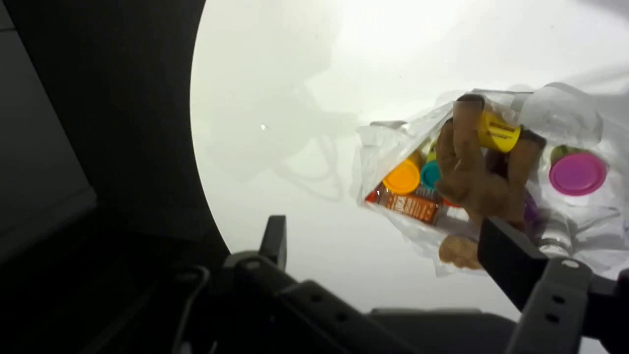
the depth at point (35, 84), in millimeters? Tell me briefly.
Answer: Estimated at 2025 millimetres.
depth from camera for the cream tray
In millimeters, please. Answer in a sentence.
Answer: I can't find the cream tray in this picture.
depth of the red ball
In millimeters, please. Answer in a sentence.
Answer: I can't spot any red ball.
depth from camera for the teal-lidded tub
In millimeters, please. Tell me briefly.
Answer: 465 millimetres, roughly.
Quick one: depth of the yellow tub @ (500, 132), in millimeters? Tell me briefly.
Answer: 419 millimetres or so.
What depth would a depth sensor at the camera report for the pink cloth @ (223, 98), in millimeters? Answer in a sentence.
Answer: I don't see the pink cloth anywhere in the frame.
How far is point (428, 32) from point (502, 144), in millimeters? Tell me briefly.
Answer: Close to 161 millimetres.
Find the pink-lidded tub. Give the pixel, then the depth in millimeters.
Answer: (577, 173), 396 millimetres
